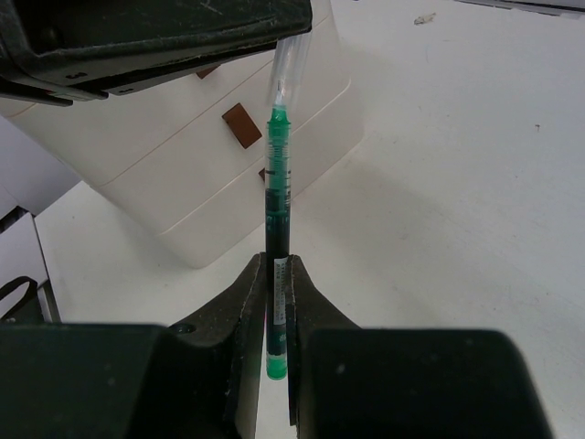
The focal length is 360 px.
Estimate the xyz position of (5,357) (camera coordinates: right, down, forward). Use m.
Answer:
(-0.027, 0.012, 0.033)

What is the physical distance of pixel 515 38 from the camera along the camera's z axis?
0.439 meters

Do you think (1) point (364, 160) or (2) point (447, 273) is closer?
(2) point (447, 273)

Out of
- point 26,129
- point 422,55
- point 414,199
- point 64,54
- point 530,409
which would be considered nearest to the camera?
point 530,409

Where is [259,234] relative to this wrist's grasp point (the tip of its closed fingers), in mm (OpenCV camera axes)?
(-32, -5, 259)

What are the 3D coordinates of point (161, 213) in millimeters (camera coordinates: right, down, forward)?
(-123, -10, 335)

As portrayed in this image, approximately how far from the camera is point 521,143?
1.166 ft

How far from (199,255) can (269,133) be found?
289 mm

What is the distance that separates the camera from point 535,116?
0.367 metres

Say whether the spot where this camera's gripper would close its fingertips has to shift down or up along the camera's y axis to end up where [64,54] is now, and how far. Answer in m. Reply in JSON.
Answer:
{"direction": "up", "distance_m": 0.060}

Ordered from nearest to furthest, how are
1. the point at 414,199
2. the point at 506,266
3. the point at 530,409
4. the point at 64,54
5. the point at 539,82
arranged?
the point at 530,409, the point at 64,54, the point at 506,266, the point at 414,199, the point at 539,82

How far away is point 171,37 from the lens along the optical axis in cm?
10.1

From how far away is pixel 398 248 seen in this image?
0.340 m

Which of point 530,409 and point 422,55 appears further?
point 422,55

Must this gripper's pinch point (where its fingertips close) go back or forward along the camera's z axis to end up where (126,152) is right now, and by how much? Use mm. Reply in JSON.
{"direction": "forward", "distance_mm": 136}

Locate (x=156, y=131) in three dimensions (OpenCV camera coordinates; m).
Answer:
(-0.110, -0.076, 0.289)

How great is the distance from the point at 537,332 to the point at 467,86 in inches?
11.54

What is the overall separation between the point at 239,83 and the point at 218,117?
34mm

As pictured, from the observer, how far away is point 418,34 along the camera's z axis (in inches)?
20.11

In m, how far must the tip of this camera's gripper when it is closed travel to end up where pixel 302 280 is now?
0.037

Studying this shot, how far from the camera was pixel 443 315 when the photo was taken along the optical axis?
11.55 inches

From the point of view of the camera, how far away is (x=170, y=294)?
1.333ft

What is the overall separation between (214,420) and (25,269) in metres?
0.596

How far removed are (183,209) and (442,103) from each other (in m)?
0.321

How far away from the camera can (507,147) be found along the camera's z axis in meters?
0.358

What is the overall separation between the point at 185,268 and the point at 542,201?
372mm

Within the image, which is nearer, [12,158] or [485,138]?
[485,138]
